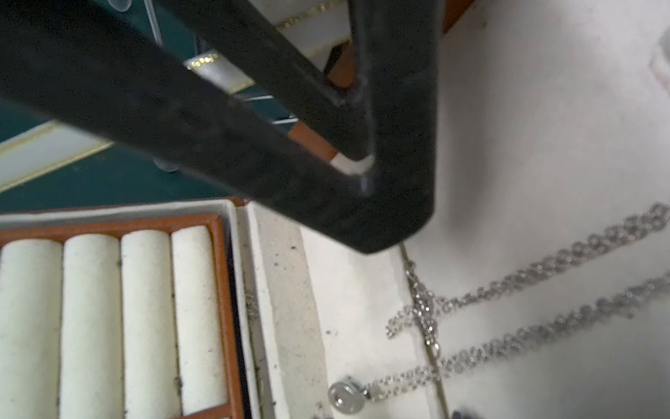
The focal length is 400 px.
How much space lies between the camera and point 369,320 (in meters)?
0.127

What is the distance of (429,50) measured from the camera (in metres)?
0.055

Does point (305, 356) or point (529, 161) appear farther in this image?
point (305, 356)

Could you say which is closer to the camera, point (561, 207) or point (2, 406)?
point (561, 207)

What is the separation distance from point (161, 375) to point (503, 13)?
0.476 ft

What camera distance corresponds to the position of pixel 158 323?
0.149 meters

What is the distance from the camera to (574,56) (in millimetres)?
76

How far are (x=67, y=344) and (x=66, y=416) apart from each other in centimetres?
2.0

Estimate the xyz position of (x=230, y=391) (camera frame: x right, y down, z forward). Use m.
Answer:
(-0.034, 0.058, 0.140)

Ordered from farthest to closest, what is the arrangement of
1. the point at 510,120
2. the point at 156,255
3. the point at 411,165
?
the point at 156,255, the point at 510,120, the point at 411,165

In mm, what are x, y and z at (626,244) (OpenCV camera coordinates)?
(53, 6, 67)

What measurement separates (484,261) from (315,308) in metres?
0.082

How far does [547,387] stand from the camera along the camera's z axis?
0.078 m

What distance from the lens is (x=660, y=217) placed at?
2.46 inches

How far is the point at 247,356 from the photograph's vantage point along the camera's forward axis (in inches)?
5.74

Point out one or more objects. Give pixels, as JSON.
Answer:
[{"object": "jewelry chain", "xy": [424, 310]}]

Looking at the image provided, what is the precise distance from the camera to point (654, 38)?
6.4 centimetres

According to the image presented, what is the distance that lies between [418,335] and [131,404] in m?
0.096
